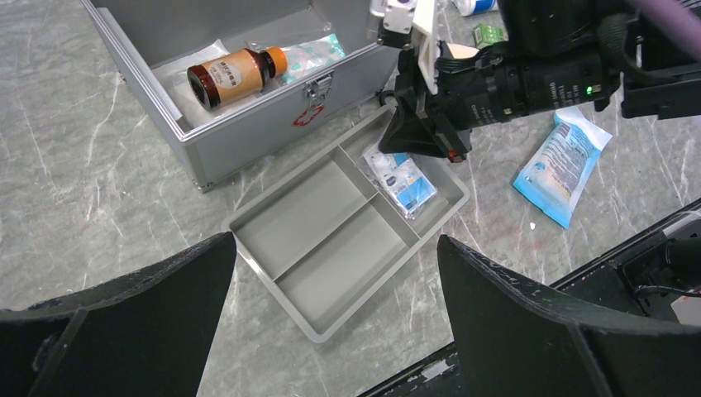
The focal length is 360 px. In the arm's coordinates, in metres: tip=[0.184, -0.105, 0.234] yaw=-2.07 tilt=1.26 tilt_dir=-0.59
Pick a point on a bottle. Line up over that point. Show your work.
Bottle: pixel (230, 78)
Where the gripper would land: (283, 294)
Gap right in the image ≈ -0.073 m
Gap up in the image ≈ 0.197 m
Image right, in the arm's axes = (cos(yaw), sin(yaw)) = (cos(-2.07), sin(-2.07)) = (-0.479, -0.878)
Image up, in the arm's axes = (-sin(yaw), cos(yaw)) = (0.878, -0.479)
Move = gap right × image right + gap up × image up = -0.073 × (-0.479, -0.878) + 0.197 × (0.878, -0.479) = (0.208, -0.030) m
Goal = tip + move = (0.184, -0.105) + (0.208, -0.030) = (0.392, -0.135) m
Length of the move = √(0.208² + (-0.030)²) = 0.210 m
Lined up to begin with (within 0.02 m)? 0.210 ≥ 0.02, so no
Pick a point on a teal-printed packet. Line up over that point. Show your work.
Teal-printed packet: pixel (550, 179)
Where the gripper would land: (283, 294)
Gap right in the image ≈ 0.338 m
Gap up in the image ≈ 0.158 m
Image right, in the arm's axes = (cos(yaw), sin(yaw)) = (cos(-2.07), sin(-2.07)) = (-0.479, -0.878)
Image up, in the arm's axes = (-sin(yaw), cos(yaw)) = (0.878, -0.479)
Move = gap right × image right + gap up × image up = 0.338 × (-0.479, -0.878) + 0.158 × (0.878, -0.479) = (-0.023, -0.372) m
Goal = tip + move = (0.184, -0.105) + (-0.023, -0.372) = (0.161, -0.477) m
Length of the move = √((-0.023)² + (-0.372)²) = 0.373 m
Lined up to begin with (within 0.02 m)? 0.373 ≥ 0.02, so no
